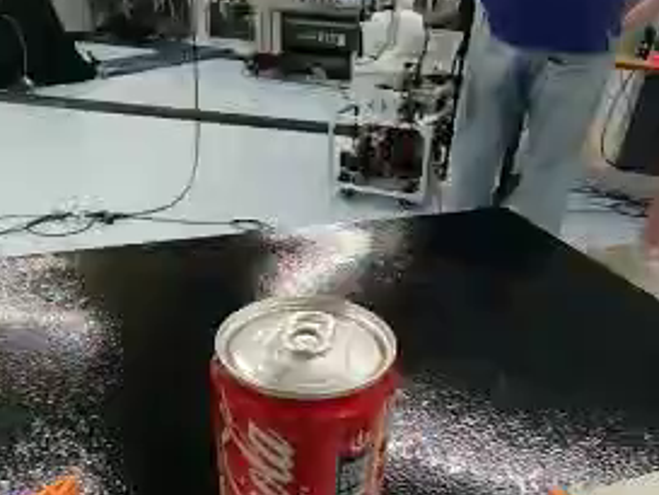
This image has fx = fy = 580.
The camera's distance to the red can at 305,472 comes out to 161 millimeters.
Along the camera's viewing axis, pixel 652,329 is 395 millimeters out.
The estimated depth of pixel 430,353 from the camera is 357 millimeters.
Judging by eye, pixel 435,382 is 331 millimeters from the camera.
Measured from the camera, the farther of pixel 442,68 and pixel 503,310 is pixel 442,68.
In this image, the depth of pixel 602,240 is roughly 2783 millimeters.
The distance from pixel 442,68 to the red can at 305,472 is 3090 millimeters.
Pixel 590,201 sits 3316 millimeters from the camera.
